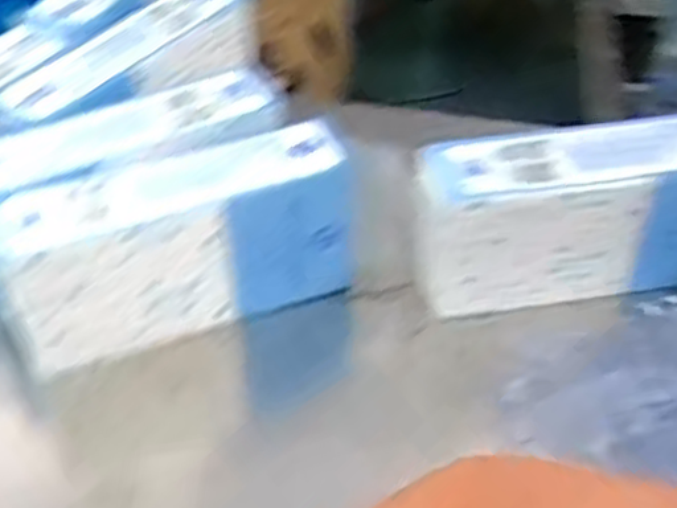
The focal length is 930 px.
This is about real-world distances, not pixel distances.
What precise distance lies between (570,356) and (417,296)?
0.535 feet

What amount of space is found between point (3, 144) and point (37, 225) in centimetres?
11.8

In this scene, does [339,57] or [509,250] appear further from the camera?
[339,57]

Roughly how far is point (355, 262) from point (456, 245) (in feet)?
0.342

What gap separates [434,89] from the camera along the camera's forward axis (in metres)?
2.695

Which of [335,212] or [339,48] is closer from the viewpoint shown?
[335,212]

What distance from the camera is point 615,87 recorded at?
2338 millimetres

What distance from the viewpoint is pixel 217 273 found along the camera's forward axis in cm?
84.2

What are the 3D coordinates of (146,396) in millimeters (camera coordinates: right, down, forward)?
(-180, 133, 877)

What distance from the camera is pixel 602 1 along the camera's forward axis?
2.402m

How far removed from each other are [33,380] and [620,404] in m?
0.536

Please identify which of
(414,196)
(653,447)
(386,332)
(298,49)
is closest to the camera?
(653,447)

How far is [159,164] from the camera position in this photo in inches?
32.93

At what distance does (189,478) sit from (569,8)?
1.718 meters

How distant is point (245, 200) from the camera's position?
80.9 cm

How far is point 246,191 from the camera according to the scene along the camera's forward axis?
803 mm

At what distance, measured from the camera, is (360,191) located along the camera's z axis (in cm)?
87.3

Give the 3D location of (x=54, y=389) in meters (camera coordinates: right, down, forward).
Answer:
(-0.259, 0.124, 0.855)

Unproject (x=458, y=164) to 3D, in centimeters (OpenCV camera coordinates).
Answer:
(11.0, -8.2, 85.4)

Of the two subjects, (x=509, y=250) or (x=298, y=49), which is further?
(x=298, y=49)

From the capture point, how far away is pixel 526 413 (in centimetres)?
85.0

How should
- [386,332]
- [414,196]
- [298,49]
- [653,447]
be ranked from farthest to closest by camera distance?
[298,49], [386,332], [414,196], [653,447]

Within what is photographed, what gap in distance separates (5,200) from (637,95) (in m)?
1.914
